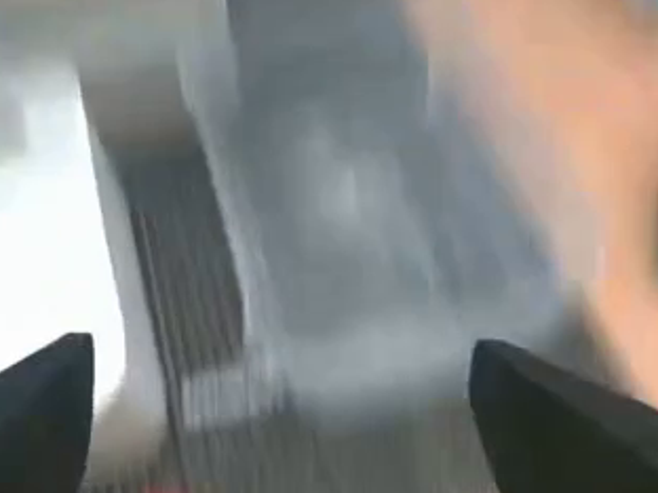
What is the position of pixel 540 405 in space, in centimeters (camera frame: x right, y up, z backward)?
(2.6, -2.0, -9.0)

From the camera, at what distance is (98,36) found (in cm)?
46.4

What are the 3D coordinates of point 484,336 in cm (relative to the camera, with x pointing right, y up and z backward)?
(7.0, -4.2, -32.8)

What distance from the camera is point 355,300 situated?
1.124 feet

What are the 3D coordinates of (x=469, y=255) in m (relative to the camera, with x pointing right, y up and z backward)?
(0.067, -0.005, -0.349)

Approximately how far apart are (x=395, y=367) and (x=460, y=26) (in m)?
0.222

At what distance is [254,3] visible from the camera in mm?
462

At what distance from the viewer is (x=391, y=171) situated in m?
0.379

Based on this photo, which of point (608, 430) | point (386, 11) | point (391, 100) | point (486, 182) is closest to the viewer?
point (608, 430)

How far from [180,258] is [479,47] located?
0.215 metres

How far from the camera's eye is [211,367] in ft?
1.095

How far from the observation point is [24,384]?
76 mm

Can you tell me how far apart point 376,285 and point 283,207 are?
70 mm

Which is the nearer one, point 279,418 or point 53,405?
point 53,405

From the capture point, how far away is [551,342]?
323mm

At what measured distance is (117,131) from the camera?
1.371ft

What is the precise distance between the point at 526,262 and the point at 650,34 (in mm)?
164

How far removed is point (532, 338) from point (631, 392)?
44mm

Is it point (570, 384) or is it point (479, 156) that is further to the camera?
point (479, 156)

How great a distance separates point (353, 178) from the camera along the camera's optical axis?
380 mm

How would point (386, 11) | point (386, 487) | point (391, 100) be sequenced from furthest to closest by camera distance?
point (386, 11) > point (391, 100) > point (386, 487)

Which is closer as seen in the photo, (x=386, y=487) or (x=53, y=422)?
(x=53, y=422)

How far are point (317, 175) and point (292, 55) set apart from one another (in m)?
0.096
